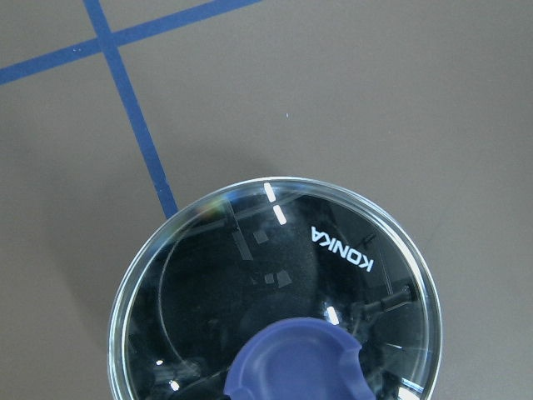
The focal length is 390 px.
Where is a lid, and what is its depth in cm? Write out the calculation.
Location: (219, 267)
Opposite edges: (119, 288), (434, 288)
Size in pixels = 434 − 119 = 315 px
Physical size ≈ 17.1 cm
Depth = focal length × physical size ÷ size in pixels = 390 × 17.1 ÷ 315 = 21.2 cm
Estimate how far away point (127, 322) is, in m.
0.204
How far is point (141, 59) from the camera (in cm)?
26.8
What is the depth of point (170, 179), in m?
0.275
